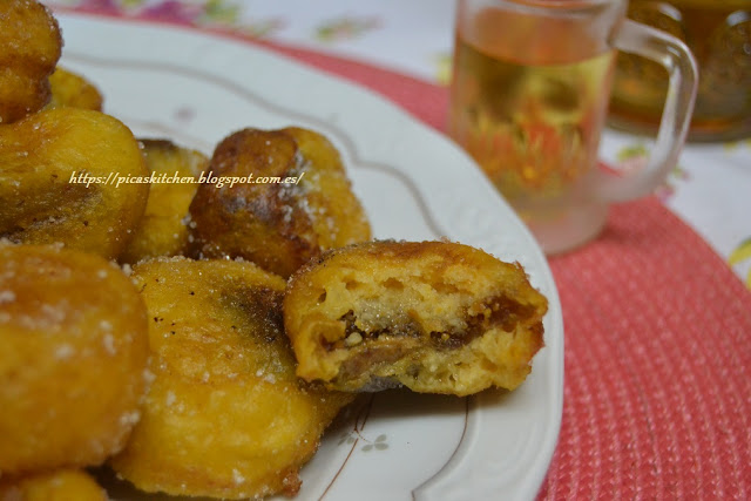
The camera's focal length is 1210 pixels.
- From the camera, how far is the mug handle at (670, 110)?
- 0.293 metres
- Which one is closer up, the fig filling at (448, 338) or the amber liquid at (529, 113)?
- the fig filling
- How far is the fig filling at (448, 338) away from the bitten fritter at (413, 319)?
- 0.007 metres
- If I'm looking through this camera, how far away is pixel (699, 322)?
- 0.278 metres
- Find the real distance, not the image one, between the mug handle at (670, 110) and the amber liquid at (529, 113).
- 0.037 metres
